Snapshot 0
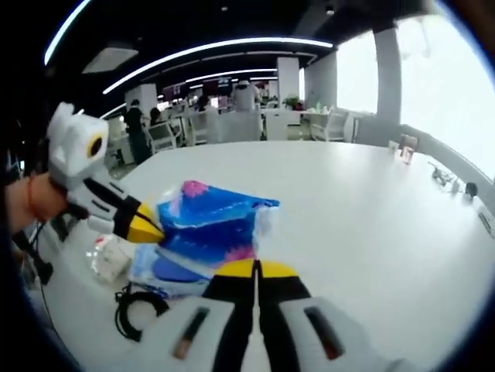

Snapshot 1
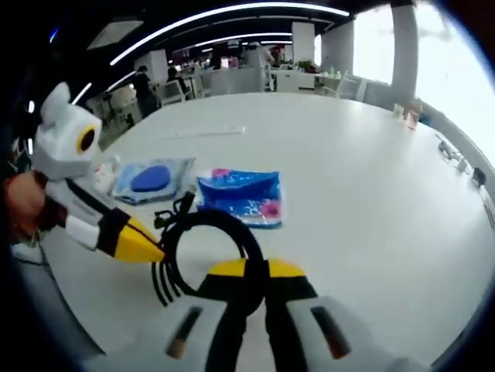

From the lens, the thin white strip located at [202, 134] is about 45.6 cm away.
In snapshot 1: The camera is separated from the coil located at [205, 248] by 19.8 cm.
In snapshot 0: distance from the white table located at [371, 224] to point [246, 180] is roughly 40.3 cm
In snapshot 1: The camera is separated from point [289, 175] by 28.9 cm.
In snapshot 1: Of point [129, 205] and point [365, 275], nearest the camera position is point [365, 275].
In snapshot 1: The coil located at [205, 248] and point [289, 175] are 18.8 cm apart.
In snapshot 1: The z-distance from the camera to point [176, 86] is 209.1 cm.
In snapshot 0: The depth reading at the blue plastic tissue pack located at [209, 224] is 15.8 cm.
